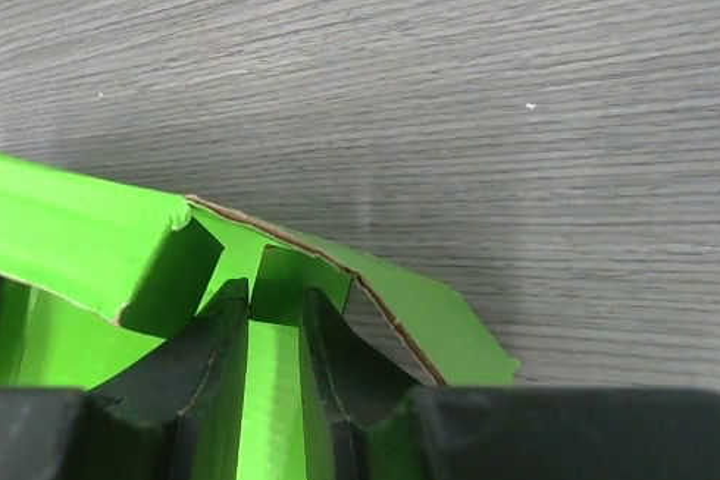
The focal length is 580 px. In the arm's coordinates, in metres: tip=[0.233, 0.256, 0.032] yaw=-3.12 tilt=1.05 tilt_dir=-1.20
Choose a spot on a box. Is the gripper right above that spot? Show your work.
Box: pixel (0, 225)
Going straight down, the gripper lands at: (270, 300)
Gap right in the picture ≈ -0.022 m
Gap up in the picture ≈ 0.015 m
Picture right, in the arm's axes = (cos(yaw), sin(yaw)) = (cos(-3.12), sin(-3.12)) = (-1.000, -0.022)
Picture up, in the arm's axes = (-sin(yaw), cos(yaw)) = (0.022, -1.000)
Move = gap right × picture right + gap up × picture up = -0.022 × (-1.000, -0.022) + 0.015 × (0.022, -1.000) = (0.022, -0.015) m
New position = tip + move = (0.233, 0.256) + (0.022, -0.015) = (0.255, 0.241) m
Length of the move = √(0.022² + (-0.015)²) = 0.027 m
Lined up (within 0.02 m)? 0.027 ≥ 0.02, so no
